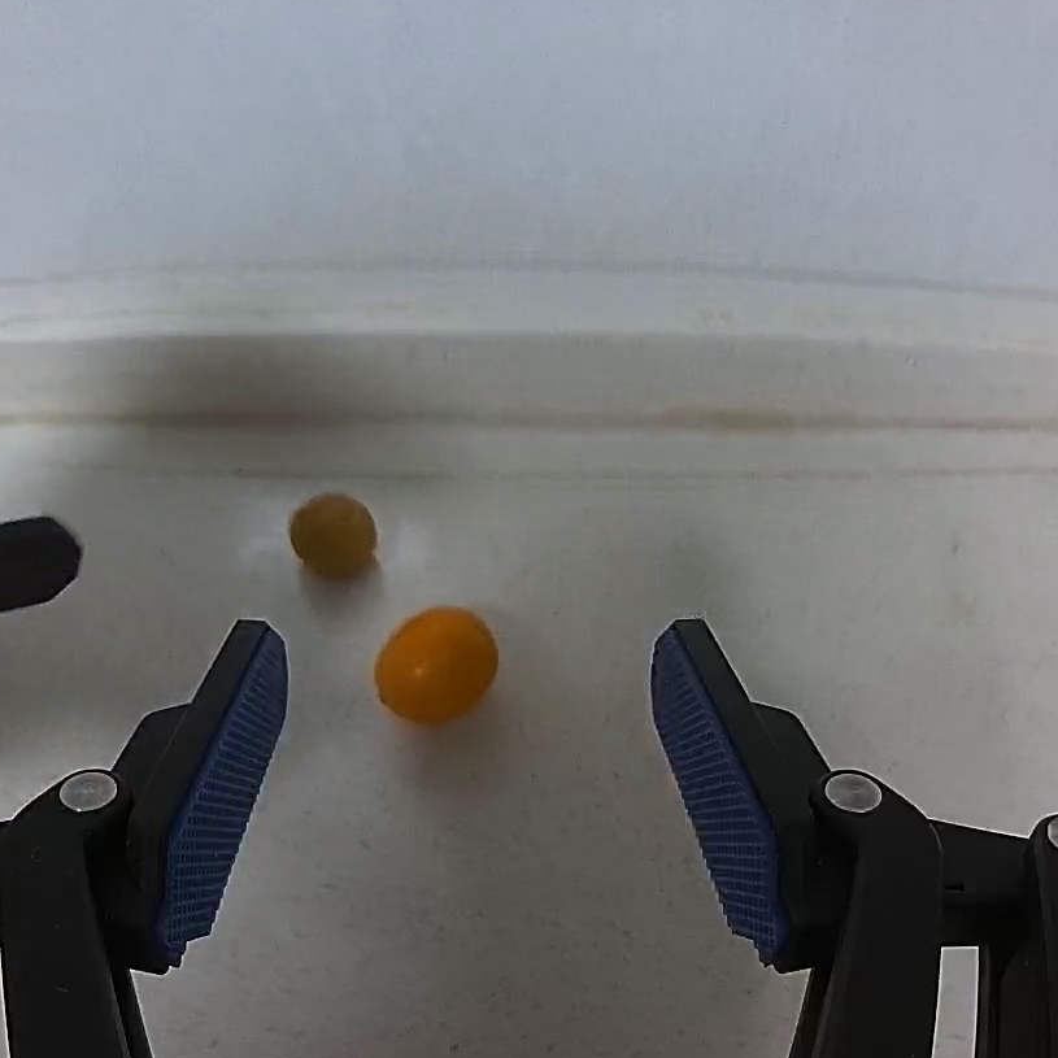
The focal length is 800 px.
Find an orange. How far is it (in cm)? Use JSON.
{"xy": [439, 661], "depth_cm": 20.2}
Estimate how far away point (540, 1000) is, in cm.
15.4
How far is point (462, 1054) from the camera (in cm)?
14.3
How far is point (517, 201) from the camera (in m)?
0.266
